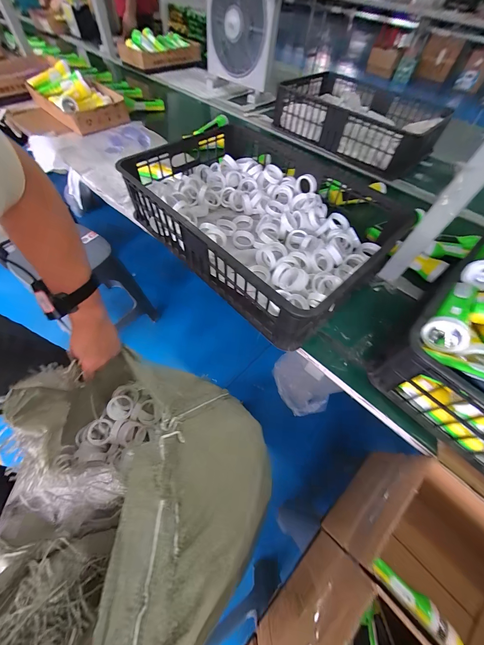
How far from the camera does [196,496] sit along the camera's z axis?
36.3cm

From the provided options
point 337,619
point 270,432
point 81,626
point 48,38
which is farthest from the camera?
point 48,38

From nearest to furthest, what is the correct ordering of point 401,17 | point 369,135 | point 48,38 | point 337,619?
point 337,619 → point 369,135 → point 48,38 → point 401,17

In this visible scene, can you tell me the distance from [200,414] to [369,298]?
456mm

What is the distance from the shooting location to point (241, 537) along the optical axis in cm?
34.4

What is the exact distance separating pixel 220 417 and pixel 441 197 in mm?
570

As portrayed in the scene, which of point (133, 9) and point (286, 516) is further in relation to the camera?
point (133, 9)

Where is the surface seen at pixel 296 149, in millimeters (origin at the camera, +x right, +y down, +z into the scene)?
(212, -674, 948)

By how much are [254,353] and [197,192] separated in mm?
941

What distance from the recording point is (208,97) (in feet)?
3.711

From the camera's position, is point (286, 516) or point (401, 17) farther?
point (401, 17)

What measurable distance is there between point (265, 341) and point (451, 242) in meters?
0.887

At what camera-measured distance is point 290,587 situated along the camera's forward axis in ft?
1.488

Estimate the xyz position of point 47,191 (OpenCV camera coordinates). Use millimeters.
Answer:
(-263, -177, 329)

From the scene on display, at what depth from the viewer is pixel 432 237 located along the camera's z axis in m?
0.482

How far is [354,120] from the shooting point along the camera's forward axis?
0.780 meters

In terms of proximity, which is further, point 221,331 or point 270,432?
point 221,331

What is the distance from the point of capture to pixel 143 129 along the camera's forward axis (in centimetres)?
90.0

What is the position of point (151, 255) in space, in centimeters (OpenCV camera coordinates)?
(-49.3, -36.6, 132.6)

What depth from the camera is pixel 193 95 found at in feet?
3.795

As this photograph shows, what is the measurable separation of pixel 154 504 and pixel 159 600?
0.264 ft

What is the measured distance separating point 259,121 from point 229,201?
0.627 meters

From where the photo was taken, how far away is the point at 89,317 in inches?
16.26
